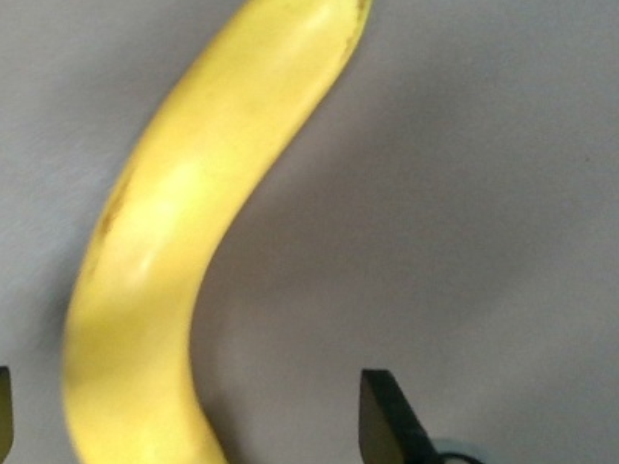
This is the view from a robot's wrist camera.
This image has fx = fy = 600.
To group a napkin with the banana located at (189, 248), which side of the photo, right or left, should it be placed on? Left.
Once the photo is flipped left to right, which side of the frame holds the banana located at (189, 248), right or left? Right.
